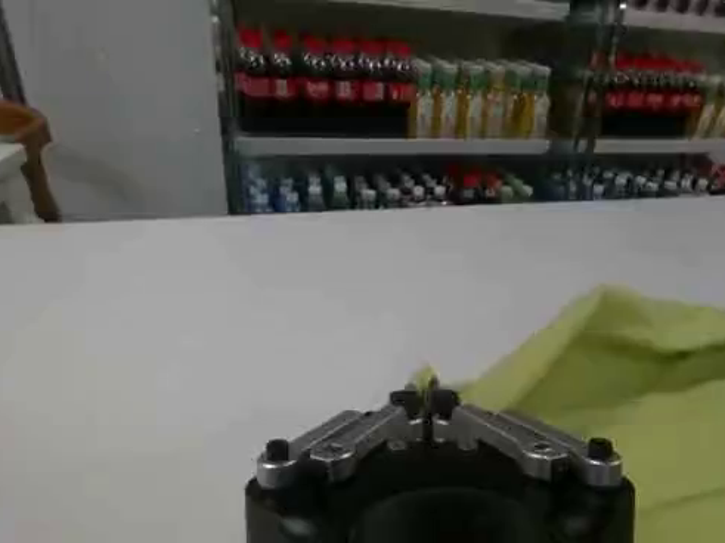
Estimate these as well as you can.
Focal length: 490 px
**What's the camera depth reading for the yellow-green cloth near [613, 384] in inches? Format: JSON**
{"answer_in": 11.7}

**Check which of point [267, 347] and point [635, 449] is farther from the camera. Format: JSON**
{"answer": "point [267, 347]"}

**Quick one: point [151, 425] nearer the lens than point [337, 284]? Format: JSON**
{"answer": true}

